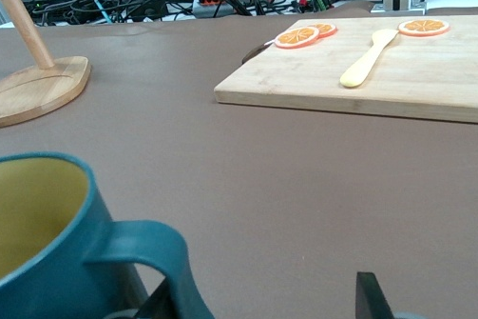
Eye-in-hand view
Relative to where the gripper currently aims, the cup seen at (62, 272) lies 6.0 cm left and 3.2 cm up.
